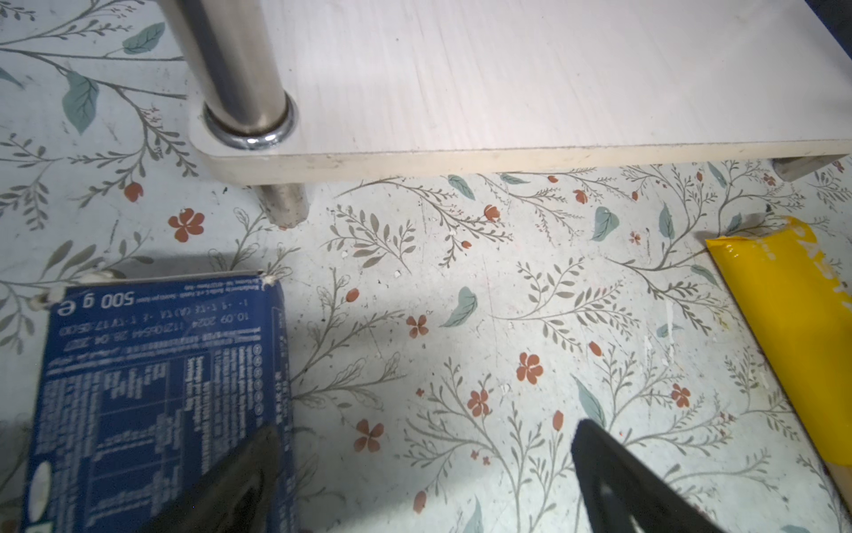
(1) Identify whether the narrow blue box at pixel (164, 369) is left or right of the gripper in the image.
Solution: I'm going with left.
